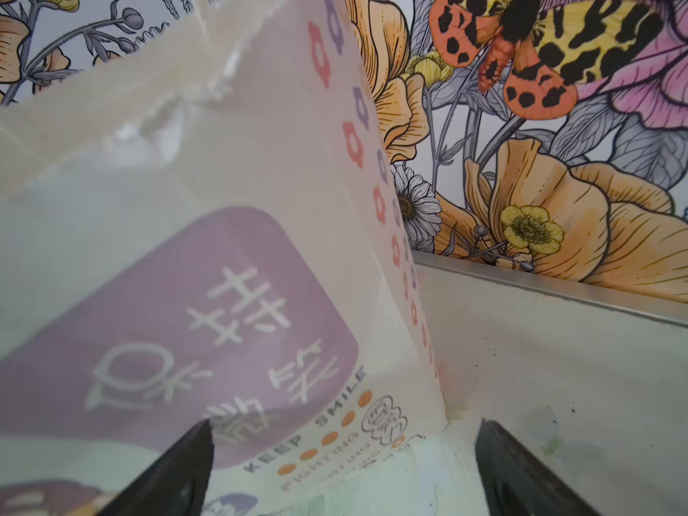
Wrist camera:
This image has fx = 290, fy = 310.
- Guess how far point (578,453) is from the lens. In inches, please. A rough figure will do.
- By my estimate, point (578,453) is 7 inches from the camera.
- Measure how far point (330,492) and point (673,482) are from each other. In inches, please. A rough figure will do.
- The estimated distance from point (673,482) to point (330,492) is 9 inches.
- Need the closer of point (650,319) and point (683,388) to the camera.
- Out of point (650,319) and point (683,388), closest to the camera is point (683,388).
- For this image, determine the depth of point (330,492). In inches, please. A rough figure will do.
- In camera coordinates, point (330,492) has a depth of 9 inches.
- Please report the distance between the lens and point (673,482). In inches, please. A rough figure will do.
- The camera sees point (673,482) at a depth of 6 inches.
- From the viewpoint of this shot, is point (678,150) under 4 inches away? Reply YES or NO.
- NO
